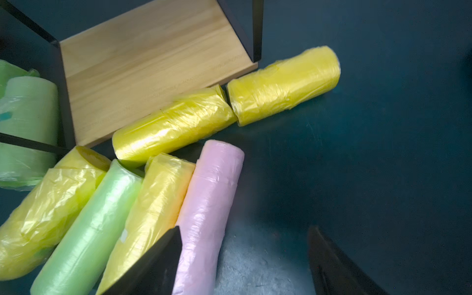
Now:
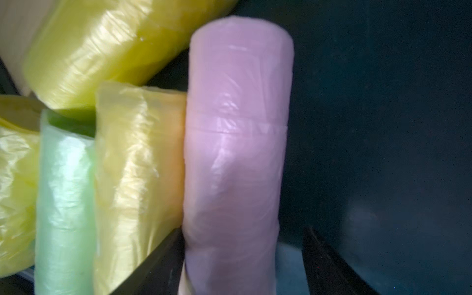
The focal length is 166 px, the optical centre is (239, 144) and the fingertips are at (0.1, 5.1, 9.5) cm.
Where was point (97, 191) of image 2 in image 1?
[138, 202]
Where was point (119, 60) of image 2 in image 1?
[166, 144]
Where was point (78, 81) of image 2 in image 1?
[142, 149]
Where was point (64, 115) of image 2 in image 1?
[125, 163]
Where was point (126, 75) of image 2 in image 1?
[166, 150]
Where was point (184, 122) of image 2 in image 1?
[193, 175]
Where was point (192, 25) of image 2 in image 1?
[200, 137]
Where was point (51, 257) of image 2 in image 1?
[76, 250]
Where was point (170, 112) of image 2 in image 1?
[187, 170]
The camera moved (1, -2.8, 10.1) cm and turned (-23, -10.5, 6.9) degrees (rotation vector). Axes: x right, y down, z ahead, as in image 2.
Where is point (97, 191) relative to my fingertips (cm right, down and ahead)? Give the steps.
In image 1: (138, 202)
Lens distortion: small
Corrected for the turn = (138, 202) rotated by (23, 10.5, -6.9) degrees = (183, 140)
Shift in x = 183 - 97 = 86 px
Pixels from centre = 183 - 239 = -56 px
Depth = (focal length * move right - pixels from centre * move ahead) / shift = (166 * 1 - (-56) * 10.1) / 86 = (166 - (-565.6)) / 86 = 731.6 / 86 = 8.5 cm
Right of the camera ~ -7.4 cm
Down from the camera ~ 2.3 cm
From the fingertips = (right, down, depth) - fingertips = (-7.4, 2.3, 8.5) - (0.1, 5.1, 9.5) = (-7.5, -2.8, -1.0) cm
Between the fingers? no
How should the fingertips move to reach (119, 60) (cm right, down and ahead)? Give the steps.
In image 1: (166, 144)
Lens distortion: small
Corrected for the turn = (166, 144) rotated by (23, 10.5, -6.9) degrees = (193, 83)
Shift in x = 193 - 119 = 74 px
Pixels from centre = 193 - 239 = -46 px
Depth = (focal length * move right - pixels from centre * move ahead) / shift = (166 * 1 - (-46) * 10.1) / 74 = (166 - (-464.6)) / 74 = 630.6 / 74 = 8.5 cm
Right of the camera ~ -6.2 cm
Down from the camera ~ -4.0 cm
From the fingertips = (right, down, depth) - fingertips = (-6.2, -4.0, 8.5) - (0.1, 5.1, 9.5) = (-6.3, -9.1, -1.0) cm
Between the fingers? no
